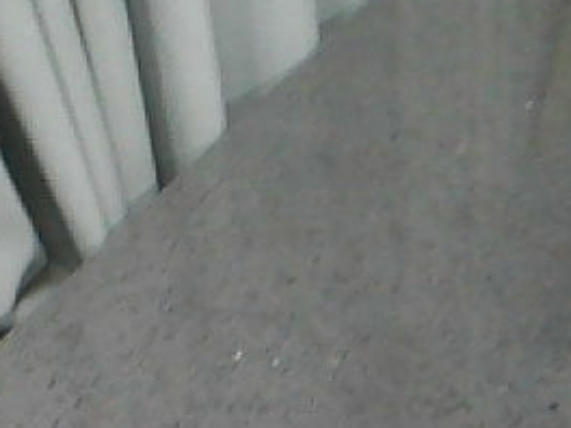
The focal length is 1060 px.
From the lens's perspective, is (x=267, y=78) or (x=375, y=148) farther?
(x=267, y=78)

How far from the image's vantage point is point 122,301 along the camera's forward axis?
1.812 ft

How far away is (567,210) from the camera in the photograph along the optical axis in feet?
1.91

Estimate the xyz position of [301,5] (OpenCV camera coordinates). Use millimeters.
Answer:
(10, -139, 729)

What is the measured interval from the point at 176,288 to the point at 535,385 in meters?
0.18

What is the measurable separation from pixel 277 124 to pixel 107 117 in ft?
0.39

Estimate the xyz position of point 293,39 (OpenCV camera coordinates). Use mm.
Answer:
(4, -118, 740)

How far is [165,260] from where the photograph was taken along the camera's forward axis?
1.895ft

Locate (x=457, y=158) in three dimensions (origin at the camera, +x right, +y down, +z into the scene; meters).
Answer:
(0.096, -0.031, 0.628)

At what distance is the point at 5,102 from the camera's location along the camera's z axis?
1.757 ft

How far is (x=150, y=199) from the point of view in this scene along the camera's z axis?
0.65 m

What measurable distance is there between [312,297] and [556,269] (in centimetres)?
11.8

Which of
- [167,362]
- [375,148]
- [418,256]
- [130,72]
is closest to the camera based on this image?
[167,362]

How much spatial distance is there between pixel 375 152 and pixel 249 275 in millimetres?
127

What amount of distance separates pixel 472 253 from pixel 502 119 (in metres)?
0.12

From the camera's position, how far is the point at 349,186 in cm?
61.7

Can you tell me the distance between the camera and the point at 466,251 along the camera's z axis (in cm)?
56.3

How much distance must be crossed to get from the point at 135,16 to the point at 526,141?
23.4 cm

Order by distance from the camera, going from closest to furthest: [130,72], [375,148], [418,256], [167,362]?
[167,362], [418,256], [130,72], [375,148]

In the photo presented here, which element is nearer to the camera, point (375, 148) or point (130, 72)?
point (130, 72)

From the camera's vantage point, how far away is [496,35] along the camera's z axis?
0.73 meters

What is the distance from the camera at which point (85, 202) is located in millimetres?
582

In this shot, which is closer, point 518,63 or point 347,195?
point 347,195
